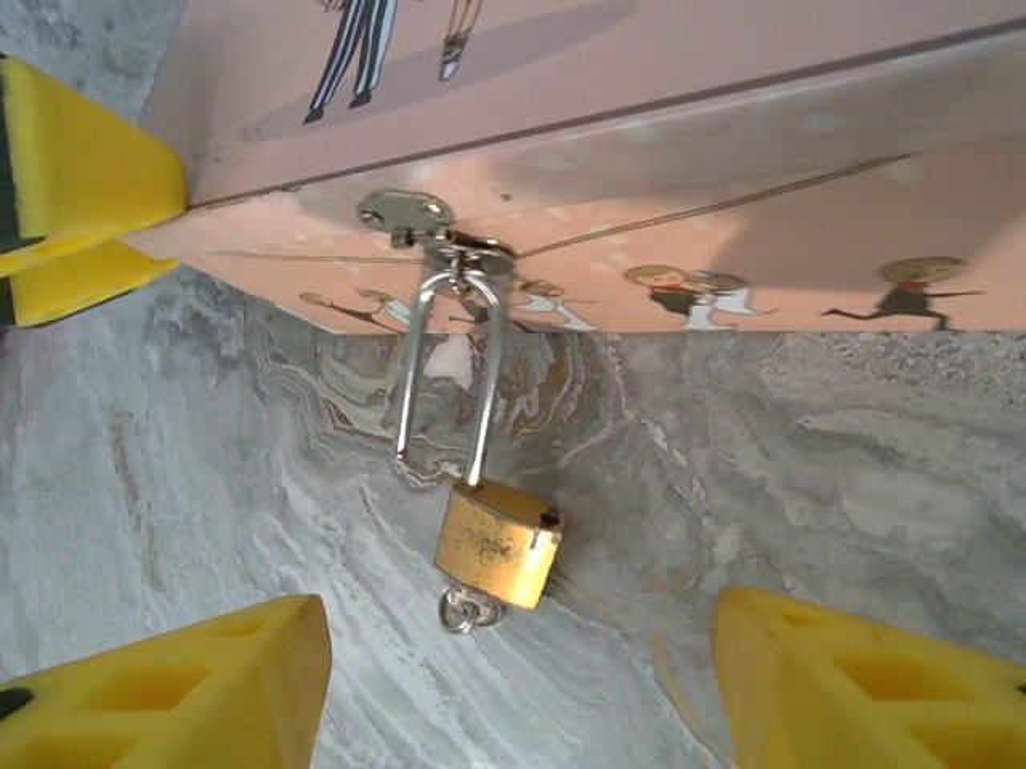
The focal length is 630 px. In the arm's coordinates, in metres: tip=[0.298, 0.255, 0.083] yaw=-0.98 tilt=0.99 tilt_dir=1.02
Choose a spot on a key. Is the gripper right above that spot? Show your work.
Key: at (460, 609)
Spot straight below the gripper: (675, 633)
Offset right in the picture ≈ -0.059 m
Offset up in the picture ≈ 0.008 m
Picture right, in the arm's axes = (cos(yaw), sin(yaw)) = (cos(-0.98), sin(-0.98)) = (0.557, -0.830)
Picture up, in the arm's axes = (-sin(yaw), cos(yaw)) = (0.830, 0.557)
Move = offset right × picture right + offset up × picture up = -0.059 × (0.557, -0.830) + 0.008 × (0.830, 0.557) = (-0.026, 0.053) m
Goal = tip + move = (0.298, 0.255) + (-0.026, 0.053) = (0.272, 0.308) m
Length of the move = √((-0.026)² + 0.053²) = 0.059 m
Lined up (within 0.02 m)? 0.059 ≥ 0.02, so no
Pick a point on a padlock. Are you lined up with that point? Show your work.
Padlock: at (499, 545)
Spot straight below the gripper: (675, 633)
Offset right in the picture ≈ -0.032 m
Offset up in the picture ≈ 0.020 m
Picture right, in the arm's axes = (cos(yaw), sin(yaw)) = (cos(-0.98), sin(-0.98)) = (0.557, -0.830)
Picture up, in the arm's axes = (-sin(yaw), cos(yaw)) = (0.830, 0.557)
Move = offset right × picture right + offset up × picture up = -0.032 × (0.557, -0.830) + 0.020 × (0.830, 0.557) = (-0.001, 0.038) m
Goal = tip + move = (0.298, 0.255) + (-0.001, 0.038) = (0.297, 0.293) m
Length of the move = √((-0.001)² + 0.038²) = 0.038 m
Lined up (within 0.02 m)? 0.038 ≥ 0.02, so no
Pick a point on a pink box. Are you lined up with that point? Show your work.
Pink box: at (642, 143)
Spot straight below the gripper: (675, 633)
Offset right in the picture ≈ 0.032 m (as if seen from straight overhead; perspective puts the point's pixel left of the landing spot)
Offset up in the picture ≈ 0.063 m
Picture right, in the arm's axes = (cos(yaw), sin(yaw)) = (cos(-0.98), sin(-0.98)) = (0.557, -0.830)
Picture up, in the arm's axes = (-sin(yaw), cos(yaw)) = (0.830, 0.557)
Move = offset right × picture right + offset up × picture up = 0.032 × (0.557, -0.830) + 0.063 × (0.830, 0.557) = (0.070, 0.009) m
Goal = tip + move = (0.298, 0.255) + (0.070, 0.009) = (0.368, 0.264) m
Length of the move = √(0.070² + 0.009²) = 0.071 m
Lined up (within 0.02 m)? 0.071 ≥ 0.02, so no
